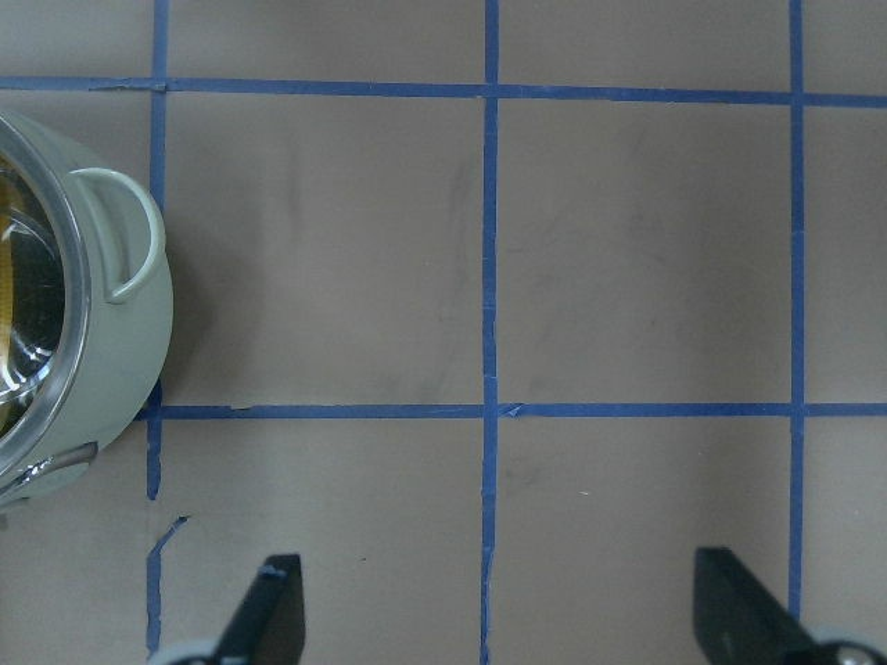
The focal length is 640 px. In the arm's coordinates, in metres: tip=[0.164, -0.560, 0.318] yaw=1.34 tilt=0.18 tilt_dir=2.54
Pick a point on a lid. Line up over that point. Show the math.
Lid: pixel (32, 280)
Where the gripper would land: (440, 438)
Gap right in the image ≈ -0.267 m
Gap up in the image ≈ 0.114 m
Image right, in the arm's axes = (cos(yaw), sin(yaw)) = (cos(1.34), sin(1.34)) = (0.229, 0.973)
Image up, in the arm's axes = (-sin(yaw), cos(yaw)) = (-0.973, 0.229)
Move = gap right · image right + gap up · image up = -0.267 · (0.229, 0.973) + 0.114 · (-0.973, 0.229) = (-0.172, -0.234) m
Target = tip + move = (0.164, -0.560) + (-0.172, -0.234) = (-0.008, -0.794) m
Length of the move = √((-0.172)² + (-0.234)²) = 0.290 m
Lined up before the move (within 0.02 m)? 0.290 ≥ 0.02, so no
